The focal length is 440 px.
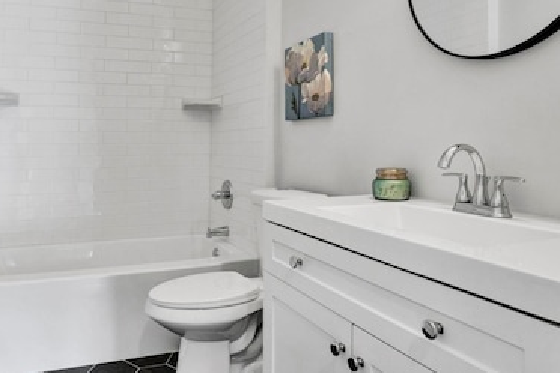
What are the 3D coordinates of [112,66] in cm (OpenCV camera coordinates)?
(-116, -83, 285)

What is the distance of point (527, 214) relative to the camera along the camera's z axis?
1.27 metres

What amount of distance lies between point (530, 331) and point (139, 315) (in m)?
1.92

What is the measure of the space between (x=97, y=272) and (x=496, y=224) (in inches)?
70.5

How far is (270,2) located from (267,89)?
1.56 feet

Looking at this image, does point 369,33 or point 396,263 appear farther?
point 369,33

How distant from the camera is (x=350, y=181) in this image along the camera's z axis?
6.31 ft

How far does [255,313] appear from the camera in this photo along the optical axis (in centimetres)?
201

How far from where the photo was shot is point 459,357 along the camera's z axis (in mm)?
848

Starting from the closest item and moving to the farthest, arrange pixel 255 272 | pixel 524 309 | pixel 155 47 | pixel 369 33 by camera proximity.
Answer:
pixel 524 309 < pixel 369 33 < pixel 255 272 < pixel 155 47

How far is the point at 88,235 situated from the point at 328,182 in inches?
69.3

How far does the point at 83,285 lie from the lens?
2.11 metres

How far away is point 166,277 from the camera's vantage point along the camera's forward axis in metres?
2.30

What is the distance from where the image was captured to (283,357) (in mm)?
1417

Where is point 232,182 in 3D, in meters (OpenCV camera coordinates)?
(-0.32, -0.03, 2.86)

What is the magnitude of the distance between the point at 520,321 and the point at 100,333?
1.98 meters

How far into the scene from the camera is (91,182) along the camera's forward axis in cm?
285

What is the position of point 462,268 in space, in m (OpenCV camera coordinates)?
(0.30, 0.13, 0.82)

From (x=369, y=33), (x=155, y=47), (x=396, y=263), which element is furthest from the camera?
(x=155, y=47)

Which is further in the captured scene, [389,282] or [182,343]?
[182,343]

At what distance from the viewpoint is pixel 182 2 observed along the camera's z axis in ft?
9.97

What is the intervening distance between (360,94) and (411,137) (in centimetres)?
33

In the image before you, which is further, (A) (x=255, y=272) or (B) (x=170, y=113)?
(B) (x=170, y=113)
